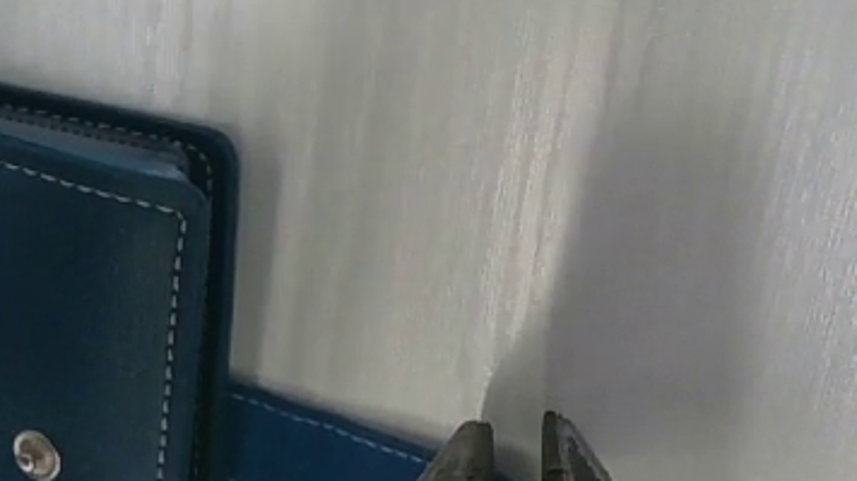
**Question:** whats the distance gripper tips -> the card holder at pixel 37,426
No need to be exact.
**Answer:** approximately 3 inches

